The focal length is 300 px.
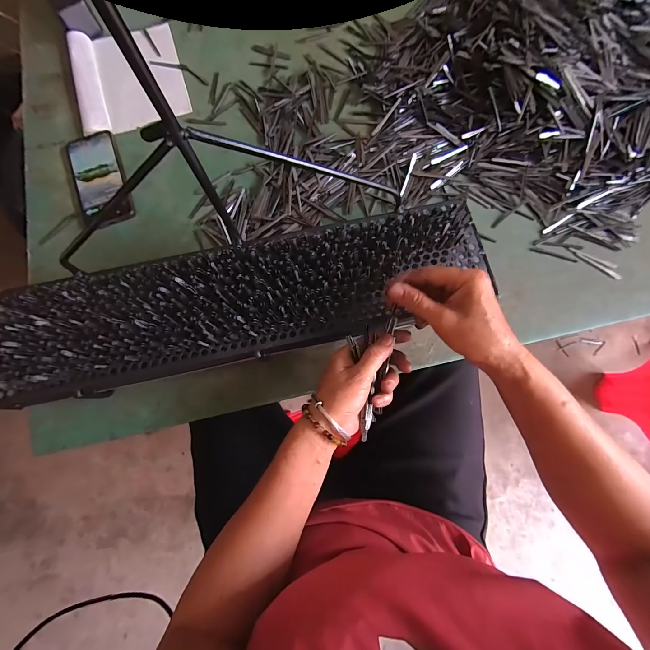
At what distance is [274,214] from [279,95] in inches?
8.47

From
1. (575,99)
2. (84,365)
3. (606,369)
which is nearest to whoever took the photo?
(84,365)

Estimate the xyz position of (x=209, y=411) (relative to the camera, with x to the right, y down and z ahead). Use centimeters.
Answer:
(-15.4, 11.5, 39.8)

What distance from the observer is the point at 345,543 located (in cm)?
31.7

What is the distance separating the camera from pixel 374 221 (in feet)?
1.234

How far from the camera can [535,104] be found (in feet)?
1.445

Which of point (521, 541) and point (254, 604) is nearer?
point (254, 604)

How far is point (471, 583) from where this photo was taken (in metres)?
0.222

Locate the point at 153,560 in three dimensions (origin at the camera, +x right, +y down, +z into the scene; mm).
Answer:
(-528, 725, 923)

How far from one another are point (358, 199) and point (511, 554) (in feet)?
3.685

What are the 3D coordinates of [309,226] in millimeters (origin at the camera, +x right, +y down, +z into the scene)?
(-24, -149, 455)

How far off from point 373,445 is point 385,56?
645mm

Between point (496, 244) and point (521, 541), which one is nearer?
point (496, 244)

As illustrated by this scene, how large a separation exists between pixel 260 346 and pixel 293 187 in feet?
0.850

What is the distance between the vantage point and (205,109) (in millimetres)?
509

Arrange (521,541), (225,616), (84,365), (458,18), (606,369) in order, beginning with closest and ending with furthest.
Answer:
(225,616) < (84,365) < (458,18) < (521,541) < (606,369)

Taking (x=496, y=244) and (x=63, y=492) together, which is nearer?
(x=496, y=244)

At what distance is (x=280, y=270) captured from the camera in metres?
0.352

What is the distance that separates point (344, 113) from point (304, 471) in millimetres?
540

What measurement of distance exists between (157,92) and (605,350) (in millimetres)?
1349

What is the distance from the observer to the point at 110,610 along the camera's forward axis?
938mm

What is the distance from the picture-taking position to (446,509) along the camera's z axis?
394 mm

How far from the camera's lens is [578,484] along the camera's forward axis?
0.903ft
